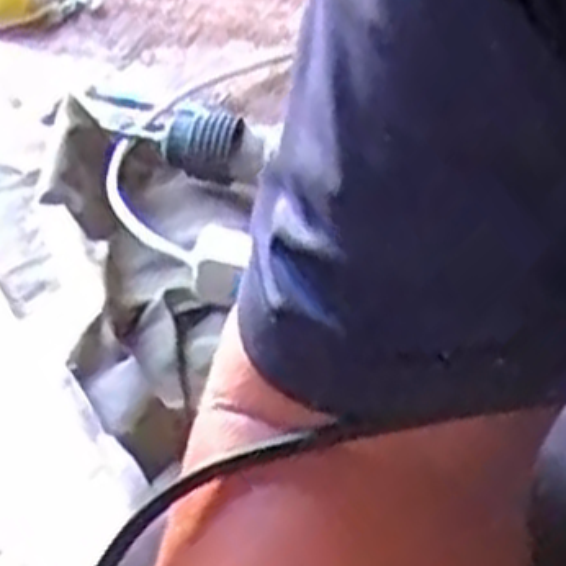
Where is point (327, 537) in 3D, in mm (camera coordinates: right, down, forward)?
(11, 60, 300)

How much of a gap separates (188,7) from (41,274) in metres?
0.40

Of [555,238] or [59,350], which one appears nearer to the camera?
[555,238]

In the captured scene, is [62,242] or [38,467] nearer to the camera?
[38,467]

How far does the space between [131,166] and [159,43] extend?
0.768 feet

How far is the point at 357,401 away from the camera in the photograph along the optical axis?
1.000 feet

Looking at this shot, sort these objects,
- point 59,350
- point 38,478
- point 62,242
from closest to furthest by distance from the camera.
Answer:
point 38,478
point 59,350
point 62,242

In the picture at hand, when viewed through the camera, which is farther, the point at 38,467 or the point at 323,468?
the point at 38,467

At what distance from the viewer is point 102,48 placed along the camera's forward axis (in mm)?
1136

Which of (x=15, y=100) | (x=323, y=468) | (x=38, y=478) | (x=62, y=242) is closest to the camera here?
(x=323, y=468)

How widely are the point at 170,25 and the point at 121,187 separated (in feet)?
0.97

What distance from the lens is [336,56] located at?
0.27m

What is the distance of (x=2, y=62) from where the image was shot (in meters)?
1.10

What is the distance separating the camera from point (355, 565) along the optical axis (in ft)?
0.98

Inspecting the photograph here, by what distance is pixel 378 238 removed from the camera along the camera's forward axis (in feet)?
0.92

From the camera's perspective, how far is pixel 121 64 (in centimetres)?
111.4

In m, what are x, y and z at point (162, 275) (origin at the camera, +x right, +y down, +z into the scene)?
(-0.086, -0.005, 0.905)

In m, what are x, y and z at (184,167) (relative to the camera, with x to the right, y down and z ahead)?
(-0.075, -0.087, 0.965)

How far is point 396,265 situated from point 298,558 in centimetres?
7.4

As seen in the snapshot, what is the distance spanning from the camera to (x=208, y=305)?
35.02 inches

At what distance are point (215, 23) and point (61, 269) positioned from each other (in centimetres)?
36.7

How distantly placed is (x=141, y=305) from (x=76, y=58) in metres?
0.34

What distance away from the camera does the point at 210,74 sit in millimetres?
1134
